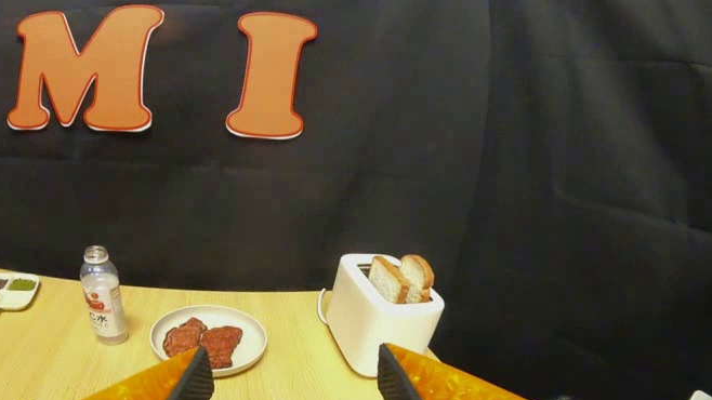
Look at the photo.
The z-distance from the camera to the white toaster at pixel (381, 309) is 46 cm.
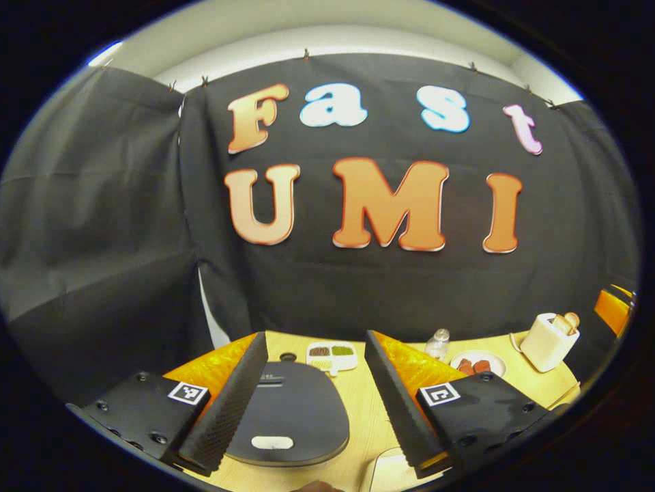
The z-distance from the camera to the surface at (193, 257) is 86 cm.
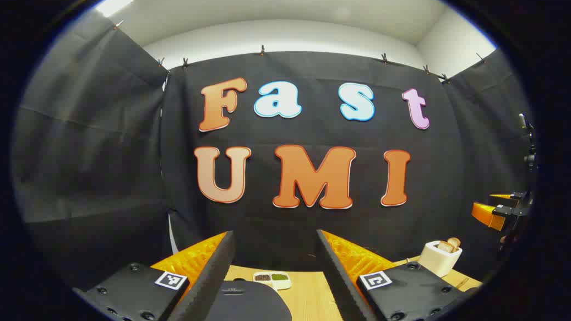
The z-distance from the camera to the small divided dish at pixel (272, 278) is 55 cm.
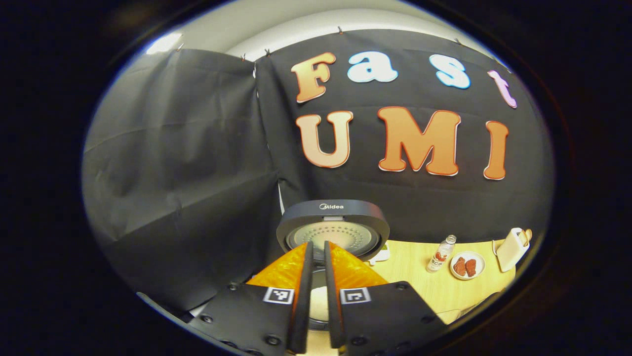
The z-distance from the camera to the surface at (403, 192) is 59 cm.
